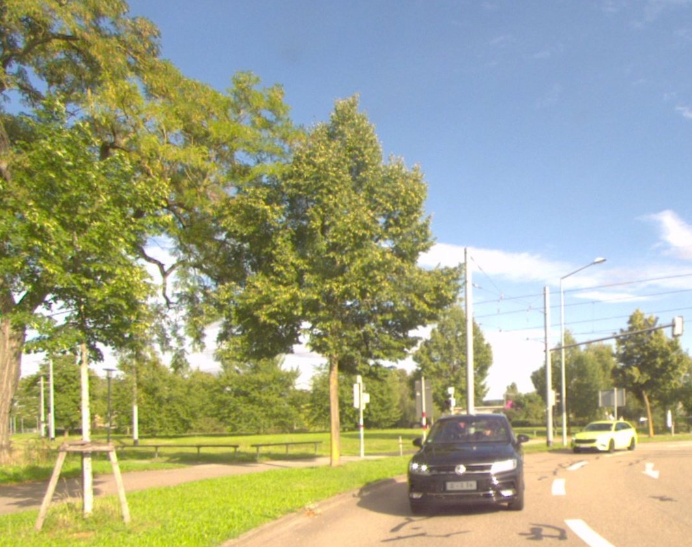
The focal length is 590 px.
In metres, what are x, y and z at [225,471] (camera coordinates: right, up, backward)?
(-3.90, -6.53, -20.24)

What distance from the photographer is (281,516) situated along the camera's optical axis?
31.9ft

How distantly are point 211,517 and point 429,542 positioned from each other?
167 inches

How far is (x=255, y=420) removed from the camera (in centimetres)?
6180

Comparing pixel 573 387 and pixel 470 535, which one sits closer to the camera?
pixel 470 535

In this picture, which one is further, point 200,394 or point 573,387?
point 200,394

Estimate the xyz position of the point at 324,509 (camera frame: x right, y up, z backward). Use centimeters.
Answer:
(-42, -425, -1064)

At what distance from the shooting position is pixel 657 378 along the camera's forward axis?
1450 inches

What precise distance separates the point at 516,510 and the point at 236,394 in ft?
191

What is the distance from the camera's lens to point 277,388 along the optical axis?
6528cm

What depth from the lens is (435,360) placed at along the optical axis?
4079cm

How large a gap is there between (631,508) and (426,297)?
1013 centimetres

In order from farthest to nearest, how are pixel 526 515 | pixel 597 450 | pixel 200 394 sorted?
pixel 200 394 > pixel 597 450 > pixel 526 515

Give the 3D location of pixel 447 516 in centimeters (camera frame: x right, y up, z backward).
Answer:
(167, -399, -937)

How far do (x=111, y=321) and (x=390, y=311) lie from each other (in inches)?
457

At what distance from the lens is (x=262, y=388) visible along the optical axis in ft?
217

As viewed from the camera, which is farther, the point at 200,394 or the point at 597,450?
the point at 200,394

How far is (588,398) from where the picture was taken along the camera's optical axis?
4430cm

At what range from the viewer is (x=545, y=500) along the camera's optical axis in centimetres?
1050

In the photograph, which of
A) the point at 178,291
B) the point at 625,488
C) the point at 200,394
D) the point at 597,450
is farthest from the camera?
the point at 200,394

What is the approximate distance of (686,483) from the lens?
1164cm

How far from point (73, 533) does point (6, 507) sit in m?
5.53

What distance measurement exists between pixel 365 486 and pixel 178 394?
2047 inches
